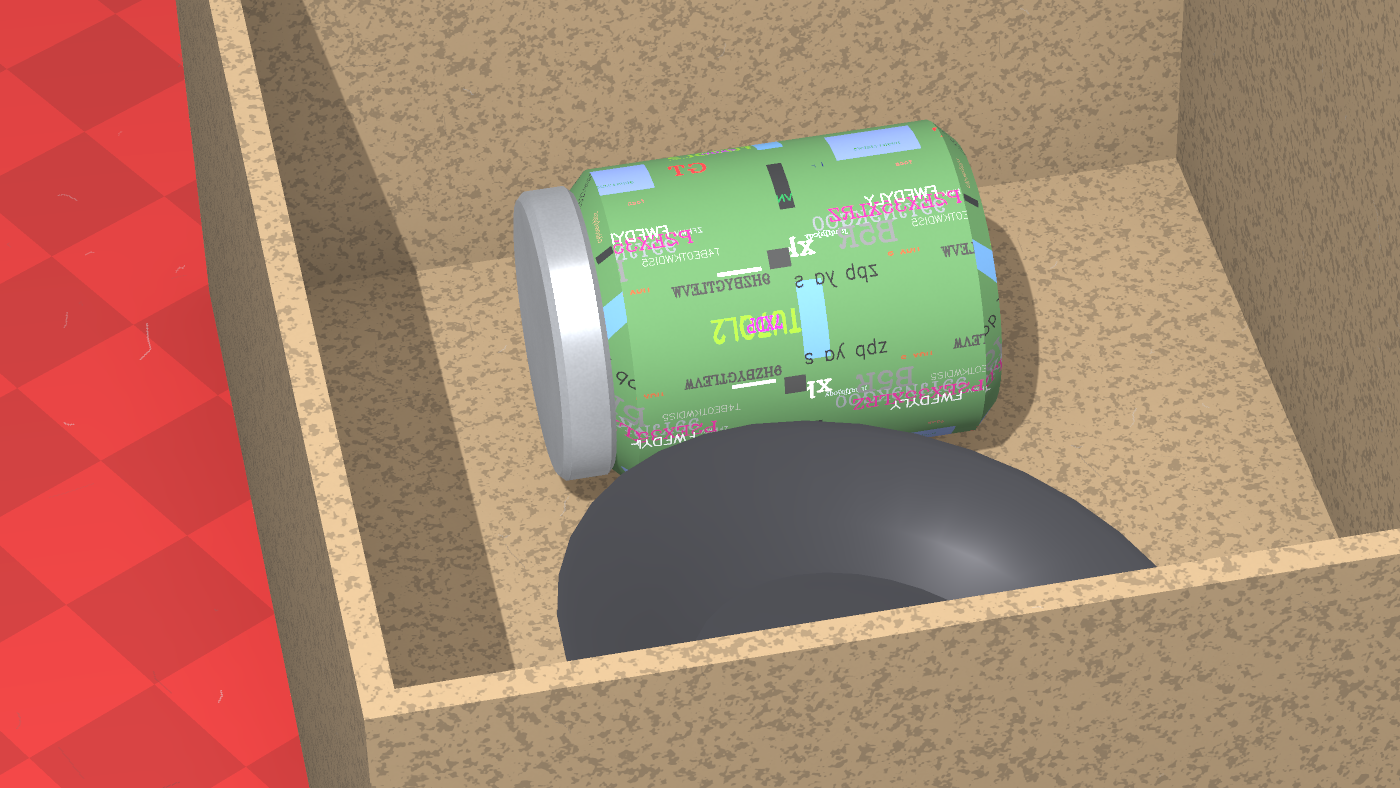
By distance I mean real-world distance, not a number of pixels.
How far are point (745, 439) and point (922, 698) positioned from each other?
0.281 meters

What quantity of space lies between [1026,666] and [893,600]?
0.878 feet

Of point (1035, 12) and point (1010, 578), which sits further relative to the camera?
point (1035, 12)

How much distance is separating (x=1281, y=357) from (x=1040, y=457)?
0.074 metres

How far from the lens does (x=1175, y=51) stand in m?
1.531

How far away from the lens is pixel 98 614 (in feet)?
4.688

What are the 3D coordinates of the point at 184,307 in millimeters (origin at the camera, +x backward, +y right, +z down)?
(-1524, -152, -25)

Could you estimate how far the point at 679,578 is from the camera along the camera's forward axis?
136.4 centimetres

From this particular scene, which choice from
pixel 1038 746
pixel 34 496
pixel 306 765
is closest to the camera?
pixel 1038 746

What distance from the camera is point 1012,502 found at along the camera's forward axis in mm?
1403

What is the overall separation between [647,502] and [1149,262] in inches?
8.80

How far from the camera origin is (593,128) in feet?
4.942

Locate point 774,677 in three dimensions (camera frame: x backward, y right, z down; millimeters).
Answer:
(-1105, 16, 60)

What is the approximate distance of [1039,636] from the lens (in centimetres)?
111.3

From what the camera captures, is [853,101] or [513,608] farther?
[853,101]

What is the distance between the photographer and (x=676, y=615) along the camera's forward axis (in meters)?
1.356

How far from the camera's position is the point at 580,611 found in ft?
4.355
